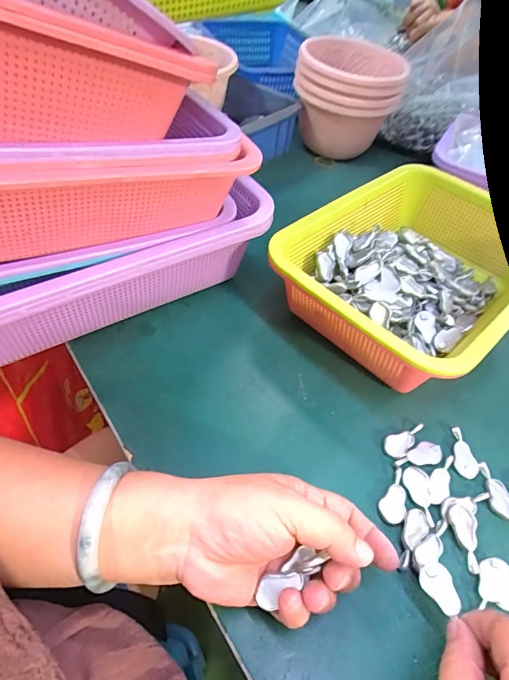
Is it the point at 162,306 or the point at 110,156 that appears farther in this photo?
the point at 162,306

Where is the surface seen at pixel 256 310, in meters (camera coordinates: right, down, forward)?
(0.002, -0.030, 0.427)

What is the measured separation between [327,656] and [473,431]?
8.06 inches

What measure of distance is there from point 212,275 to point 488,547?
0.315 m

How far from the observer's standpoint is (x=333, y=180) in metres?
0.626

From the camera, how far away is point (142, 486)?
235 mm

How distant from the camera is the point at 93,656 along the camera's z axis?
0.743 ft

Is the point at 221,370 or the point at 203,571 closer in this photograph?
the point at 203,571

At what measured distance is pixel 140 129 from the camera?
31.6 centimetres

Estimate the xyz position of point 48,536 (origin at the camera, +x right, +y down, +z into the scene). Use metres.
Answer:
(-0.110, 0.104, 0.223)

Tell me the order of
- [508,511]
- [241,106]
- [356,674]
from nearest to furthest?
[356,674]
[508,511]
[241,106]

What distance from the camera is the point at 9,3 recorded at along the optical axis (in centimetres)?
18.0

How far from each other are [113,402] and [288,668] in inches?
8.48

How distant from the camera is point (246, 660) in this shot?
9.47 inches

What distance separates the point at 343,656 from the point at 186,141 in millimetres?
339

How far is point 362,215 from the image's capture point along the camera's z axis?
0.451 metres

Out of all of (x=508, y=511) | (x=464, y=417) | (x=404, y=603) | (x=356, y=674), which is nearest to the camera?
(x=356, y=674)

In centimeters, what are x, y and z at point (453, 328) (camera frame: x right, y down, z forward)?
(17.3, -1.0, 36.6)

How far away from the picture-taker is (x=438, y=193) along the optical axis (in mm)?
489

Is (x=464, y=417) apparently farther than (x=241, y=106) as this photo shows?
No

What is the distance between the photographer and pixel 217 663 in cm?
79.6

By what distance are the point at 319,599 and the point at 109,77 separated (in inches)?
12.54

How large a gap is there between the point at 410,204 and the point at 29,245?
1.346 ft
